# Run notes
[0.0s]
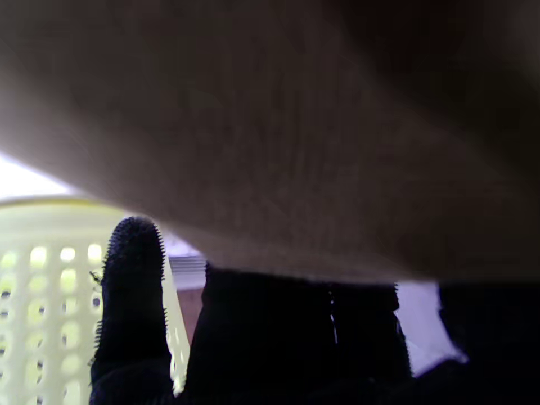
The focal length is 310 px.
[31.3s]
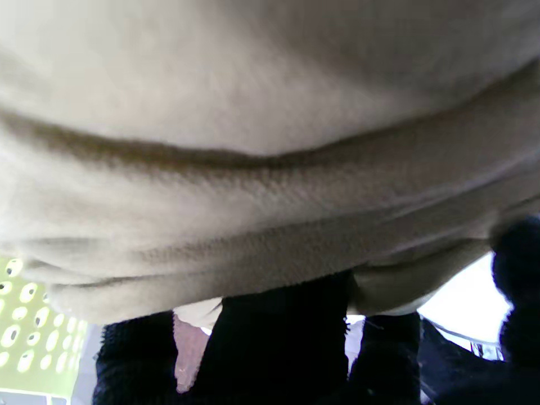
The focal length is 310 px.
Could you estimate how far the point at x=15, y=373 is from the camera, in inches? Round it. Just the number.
10
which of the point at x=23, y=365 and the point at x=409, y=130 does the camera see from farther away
point at x=23, y=365
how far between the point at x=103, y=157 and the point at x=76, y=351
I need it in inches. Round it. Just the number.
13
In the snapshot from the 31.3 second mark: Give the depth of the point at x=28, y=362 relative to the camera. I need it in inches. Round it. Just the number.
10
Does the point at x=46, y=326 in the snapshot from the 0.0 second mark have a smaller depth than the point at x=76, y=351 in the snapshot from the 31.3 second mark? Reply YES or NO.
YES
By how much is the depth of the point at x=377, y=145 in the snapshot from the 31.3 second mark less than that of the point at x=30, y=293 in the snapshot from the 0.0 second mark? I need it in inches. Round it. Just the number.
6
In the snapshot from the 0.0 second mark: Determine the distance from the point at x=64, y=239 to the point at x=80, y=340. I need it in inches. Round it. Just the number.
3
